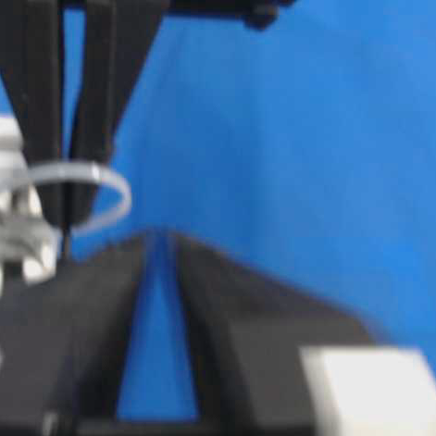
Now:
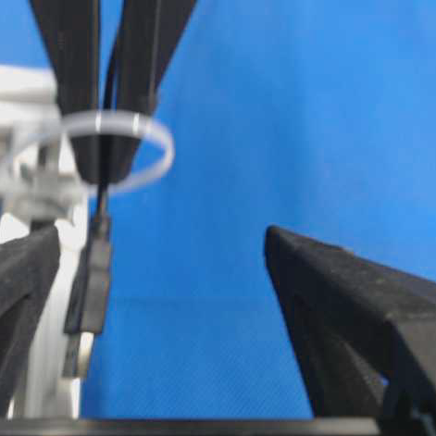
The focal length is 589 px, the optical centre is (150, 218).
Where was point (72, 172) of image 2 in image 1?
[40, 215]
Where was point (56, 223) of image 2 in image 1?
[26, 263]
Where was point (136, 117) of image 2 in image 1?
[94, 165]
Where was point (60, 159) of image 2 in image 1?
[30, 202]
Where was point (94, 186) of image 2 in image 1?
[60, 229]
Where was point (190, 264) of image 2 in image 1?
[155, 294]
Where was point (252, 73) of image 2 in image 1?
[213, 112]
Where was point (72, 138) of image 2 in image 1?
[37, 186]
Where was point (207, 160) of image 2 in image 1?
[171, 196]
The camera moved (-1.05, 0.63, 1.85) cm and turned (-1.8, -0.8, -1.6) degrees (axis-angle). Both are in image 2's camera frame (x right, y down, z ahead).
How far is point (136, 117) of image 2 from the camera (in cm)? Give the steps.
Match in image 1: (94, 165)
Lens distortion: small
Corrected for the turn = (94, 165) rotated by (1.8, 0.8, 1.6) degrees = (104, 145)
Disparity in x = 104 - 136 = -32 px
Pixels from centre = 104 - 150 = -46 px
Depth = (focal length * move right - pixels from centre * move ahead) / disparity = (589 * (-1.05) - (-46) * 1.85) / (-32) = (-618.45 - (-85.1)) / (-32) = -533.35 / (-32) = 16.7 cm
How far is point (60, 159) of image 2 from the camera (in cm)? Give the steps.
Match in image 1: (30, 202)
Lens distortion: small
Corrected for the turn = (30, 202) rotated by (1.8, 0.8, 1.6) degrees = (39, 180)
Disparity in x = 39 - 60 = -21 px
Pixels from centre = 39 - 150 = -111 px
Depth = (focal length * move right - pixels from centre * move ahead) / disparity = (589 * (-1.05) - (-111) * 1.85) / (-21) = (-618.45 - (-205.35)) / (-21) = -413.1 / (-21) = 19.7 cm
